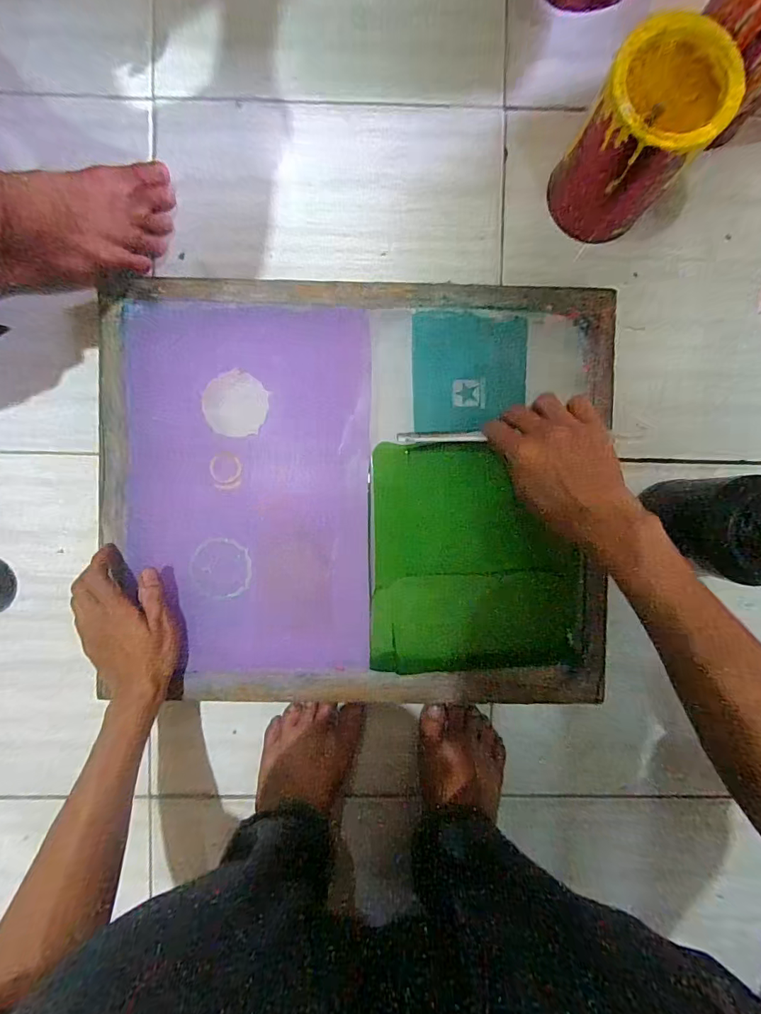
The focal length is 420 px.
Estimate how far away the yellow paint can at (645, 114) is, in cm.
41.3
